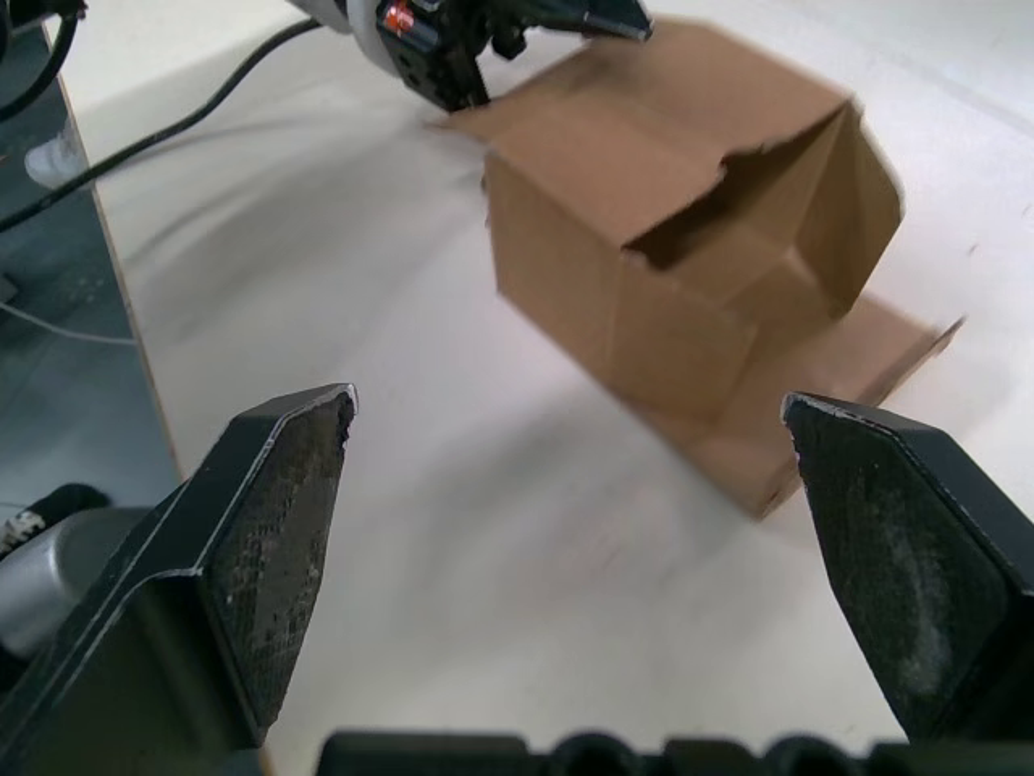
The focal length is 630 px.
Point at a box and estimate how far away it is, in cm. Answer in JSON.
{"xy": [722, 274], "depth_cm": 23.6}
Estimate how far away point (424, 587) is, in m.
0.18
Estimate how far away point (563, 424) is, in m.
0.21
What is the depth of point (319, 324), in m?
0.24
